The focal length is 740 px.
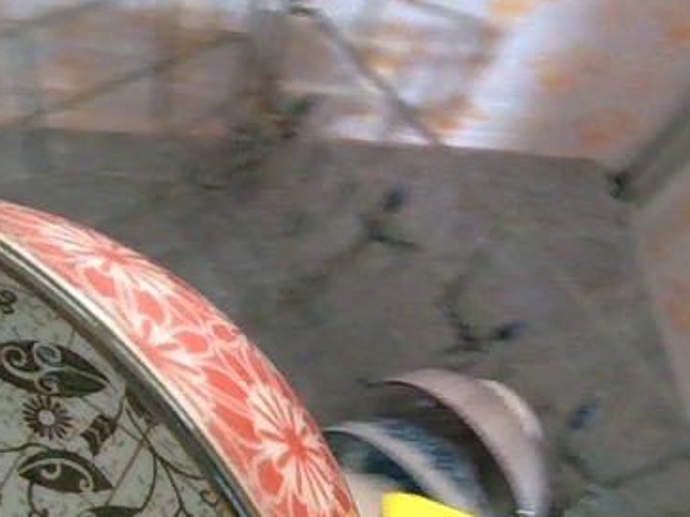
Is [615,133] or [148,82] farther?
[615,133]

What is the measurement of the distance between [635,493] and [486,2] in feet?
1.164

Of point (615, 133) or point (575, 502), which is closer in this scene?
point (575, 502)

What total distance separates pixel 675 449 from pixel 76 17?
510 mm

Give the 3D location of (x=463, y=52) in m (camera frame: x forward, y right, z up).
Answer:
(0.537, 0.086, 0.151)

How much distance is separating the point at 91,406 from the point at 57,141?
45.8 cm

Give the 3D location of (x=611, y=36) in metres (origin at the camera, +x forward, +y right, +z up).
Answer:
(0.539, 0.196, 0.164)

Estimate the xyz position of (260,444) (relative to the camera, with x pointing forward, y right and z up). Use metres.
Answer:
(0.068, -0.008, -0.017)

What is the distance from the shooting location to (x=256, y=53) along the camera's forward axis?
509 millimetres

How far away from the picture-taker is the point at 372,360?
51.0cm

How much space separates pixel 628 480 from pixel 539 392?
0.276 ft

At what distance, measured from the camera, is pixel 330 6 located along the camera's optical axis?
487 mm

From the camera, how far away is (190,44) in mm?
498

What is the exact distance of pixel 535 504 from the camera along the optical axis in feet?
1.180

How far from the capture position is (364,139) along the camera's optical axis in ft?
1.986

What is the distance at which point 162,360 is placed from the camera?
0.065m

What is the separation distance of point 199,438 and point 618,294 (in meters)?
0.586

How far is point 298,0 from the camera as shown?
1.562 ft

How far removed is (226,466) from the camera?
0.200 ft

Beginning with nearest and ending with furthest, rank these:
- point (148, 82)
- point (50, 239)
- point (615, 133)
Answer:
point (50, 239) → point (148, 82) → point (615, 133)

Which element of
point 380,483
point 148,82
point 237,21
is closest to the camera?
point 380,483

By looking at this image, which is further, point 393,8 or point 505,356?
point 505,356

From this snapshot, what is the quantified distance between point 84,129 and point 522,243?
34.7 cm
